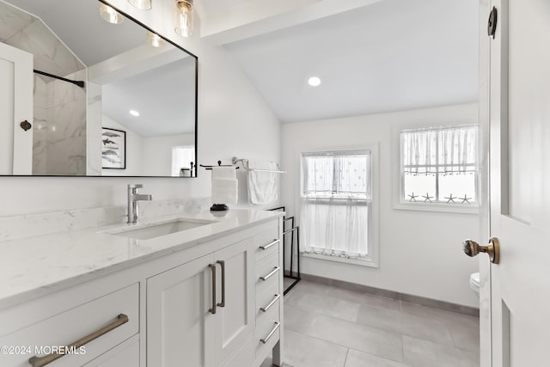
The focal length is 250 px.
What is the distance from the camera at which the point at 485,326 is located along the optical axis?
2.56ft

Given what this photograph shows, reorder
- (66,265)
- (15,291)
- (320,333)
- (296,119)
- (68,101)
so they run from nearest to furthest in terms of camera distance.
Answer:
(15,291)
(66,265)
(68,101)
(320,333)
(296,119)

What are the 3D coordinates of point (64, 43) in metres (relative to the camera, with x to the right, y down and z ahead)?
(-0.97, -0.64, 1.14)

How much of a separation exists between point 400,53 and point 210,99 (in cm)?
153

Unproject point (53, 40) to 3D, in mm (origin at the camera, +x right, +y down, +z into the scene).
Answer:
(-982, -633, 1102)

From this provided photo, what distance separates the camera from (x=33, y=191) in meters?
1.04

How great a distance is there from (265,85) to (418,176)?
180 centimetres

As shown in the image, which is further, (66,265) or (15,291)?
(66,265)

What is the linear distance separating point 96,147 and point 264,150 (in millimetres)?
1711

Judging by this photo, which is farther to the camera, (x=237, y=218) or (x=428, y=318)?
(x=428, y=318)

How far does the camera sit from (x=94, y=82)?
1.24 metres

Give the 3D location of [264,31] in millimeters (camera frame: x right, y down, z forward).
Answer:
(-77, -1086, 1771)

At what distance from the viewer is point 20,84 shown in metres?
0.98

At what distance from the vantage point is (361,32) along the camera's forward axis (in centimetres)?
183

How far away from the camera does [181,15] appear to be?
155 cm

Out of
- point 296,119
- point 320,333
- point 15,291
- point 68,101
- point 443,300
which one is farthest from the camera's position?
point 296,119

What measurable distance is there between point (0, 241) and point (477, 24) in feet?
9.03

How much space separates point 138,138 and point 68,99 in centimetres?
38

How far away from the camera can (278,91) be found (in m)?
2.56

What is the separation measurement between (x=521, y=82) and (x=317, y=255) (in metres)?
2.66

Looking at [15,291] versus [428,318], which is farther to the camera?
[428,318]

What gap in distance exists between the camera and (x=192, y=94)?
5.87 ft

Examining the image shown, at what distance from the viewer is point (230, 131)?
221cm
